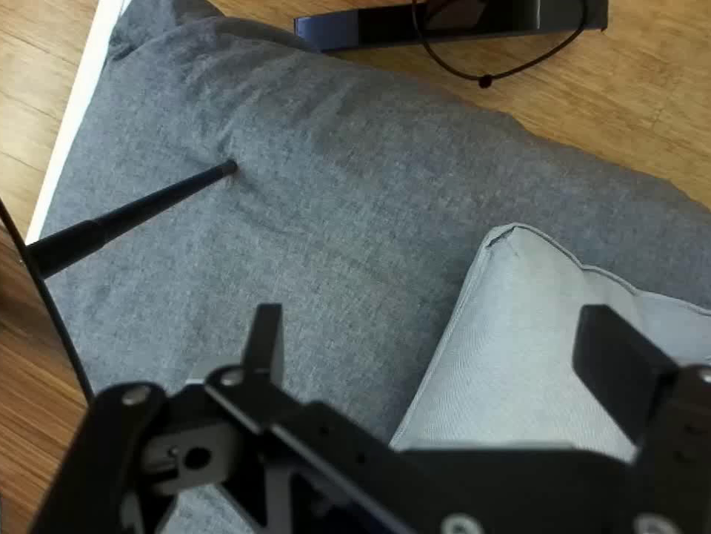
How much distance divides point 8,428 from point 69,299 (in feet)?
1.841

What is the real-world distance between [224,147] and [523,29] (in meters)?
0.592

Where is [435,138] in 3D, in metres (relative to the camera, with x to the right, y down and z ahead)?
(0.115, -0.186, 0.796)

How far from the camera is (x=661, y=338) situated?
0.731 m

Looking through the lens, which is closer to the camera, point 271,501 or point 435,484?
point 435,484

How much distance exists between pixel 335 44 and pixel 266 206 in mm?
401

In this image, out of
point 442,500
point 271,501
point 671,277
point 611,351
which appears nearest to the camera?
point 442,500

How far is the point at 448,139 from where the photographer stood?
79.9 centimetres

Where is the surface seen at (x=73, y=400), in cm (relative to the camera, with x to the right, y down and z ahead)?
(-18.4, 8.7, 34.5)

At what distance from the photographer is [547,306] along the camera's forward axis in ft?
2.066

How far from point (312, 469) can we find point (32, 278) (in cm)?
32.1

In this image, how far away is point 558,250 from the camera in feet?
2.172

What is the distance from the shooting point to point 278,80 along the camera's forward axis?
2.624 ft

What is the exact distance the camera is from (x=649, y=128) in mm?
1067

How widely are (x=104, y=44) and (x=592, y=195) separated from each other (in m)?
0.792

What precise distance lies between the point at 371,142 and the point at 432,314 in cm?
26.2

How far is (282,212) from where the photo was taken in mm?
802

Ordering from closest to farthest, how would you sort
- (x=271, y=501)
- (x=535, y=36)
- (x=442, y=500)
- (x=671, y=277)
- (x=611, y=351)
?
(x=442, y=500) < (x=271, y=501) < (x=611, y=351) < (x=671, y=277) < (x=535, y=36)

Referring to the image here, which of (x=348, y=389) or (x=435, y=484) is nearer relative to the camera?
(x=435, y=484)

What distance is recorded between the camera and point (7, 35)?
49.66 inches

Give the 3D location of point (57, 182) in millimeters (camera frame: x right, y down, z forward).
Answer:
(-498, -142, 885)

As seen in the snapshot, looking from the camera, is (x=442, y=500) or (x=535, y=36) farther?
(x=535, y=36)

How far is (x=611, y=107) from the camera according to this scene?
1070mm
